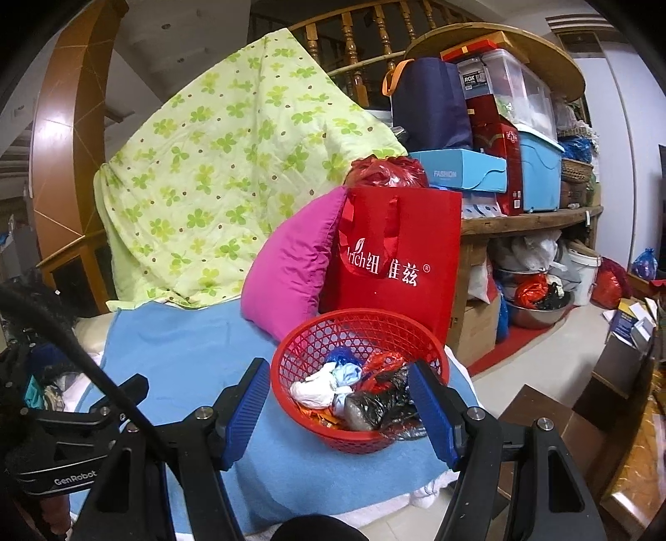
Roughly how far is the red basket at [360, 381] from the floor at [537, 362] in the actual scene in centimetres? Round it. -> About 106 cm
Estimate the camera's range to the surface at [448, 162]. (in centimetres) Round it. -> About 56 cm
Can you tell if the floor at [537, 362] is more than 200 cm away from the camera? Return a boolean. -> False
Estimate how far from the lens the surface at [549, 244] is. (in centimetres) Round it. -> About 84 cm
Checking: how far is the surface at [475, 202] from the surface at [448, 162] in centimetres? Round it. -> About 15 cm
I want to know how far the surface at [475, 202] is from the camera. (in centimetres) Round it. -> About 63 cm
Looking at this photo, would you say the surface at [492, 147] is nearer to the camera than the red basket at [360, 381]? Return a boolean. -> False
